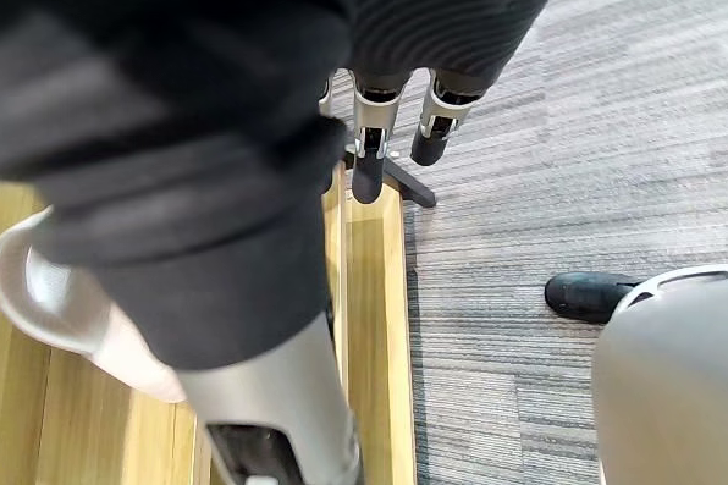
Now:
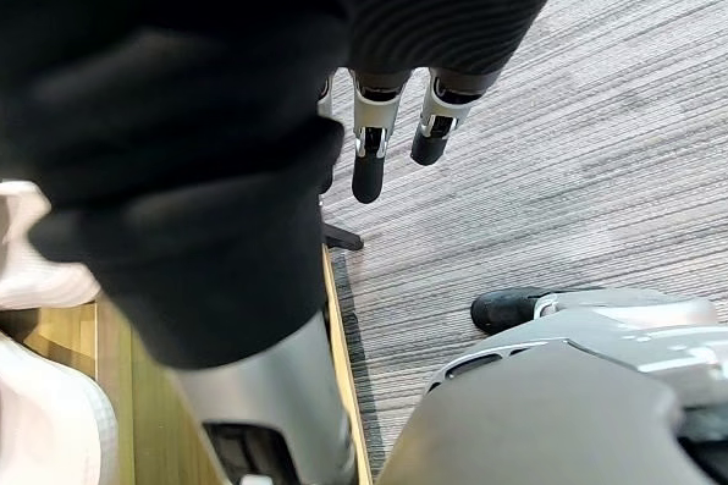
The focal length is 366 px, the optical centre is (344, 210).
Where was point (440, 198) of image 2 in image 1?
[532, 165]
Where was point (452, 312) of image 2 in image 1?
[523, 286]
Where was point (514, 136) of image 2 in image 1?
[637, 107]
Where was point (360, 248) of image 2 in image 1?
[433, 206]
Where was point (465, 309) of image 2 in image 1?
[539, 286]
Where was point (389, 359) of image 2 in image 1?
[444, 321]
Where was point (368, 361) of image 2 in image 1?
[422, 318]
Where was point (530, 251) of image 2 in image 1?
[627, 236]
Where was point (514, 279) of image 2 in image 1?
[602, 263]
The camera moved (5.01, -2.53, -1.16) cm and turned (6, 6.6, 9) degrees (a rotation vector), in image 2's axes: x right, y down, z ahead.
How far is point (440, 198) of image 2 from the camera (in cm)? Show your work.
In image 1: (532, 165)
Lens distortion: small
Corrected for the turn = (532, 165) rotated by (-6, -6.6, -9) degrees = (474, 181)
Shift in x = 474 - 440 = 34 px
Pixels from centre = 474 - 344 = 130 px
Depth = (focal length * move right - pixels from centre * move ahead) / shift = (366 * 5.01 - 130 * (-1.16)) / 34 = (1833.66 - (-150.8)) / 34 = 1984.46 / 34 = 58.4 cm
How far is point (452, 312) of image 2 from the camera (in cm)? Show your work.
In image 1: (523, 286)
Lens distortion: small
Corrected for the turn = (523, 286) rotated by (-6, -6.6, -9) degrees = (489, 297)
Shift in x = 489 - 452 = 37 px
Pixels from centre = 489 - 344 = 145 px
Depth = (focal length * move right - pixels from centre * move ahead) / shift = (366 * 5.01 - 145 * (-1.16)) / 37 = (1833.66 - (-168.2)) / 37 = 2001.86 / 37 = 54.1 cm
